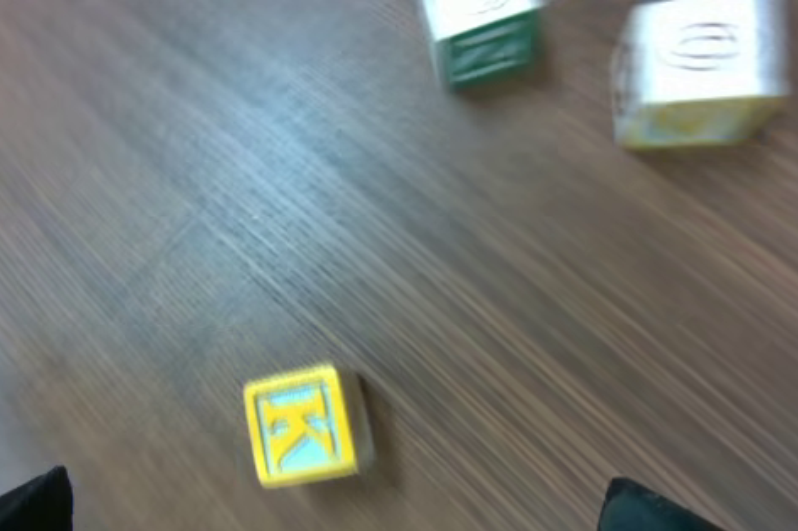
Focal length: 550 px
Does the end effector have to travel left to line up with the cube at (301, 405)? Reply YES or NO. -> YES
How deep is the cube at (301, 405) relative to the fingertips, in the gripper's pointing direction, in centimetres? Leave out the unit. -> 6
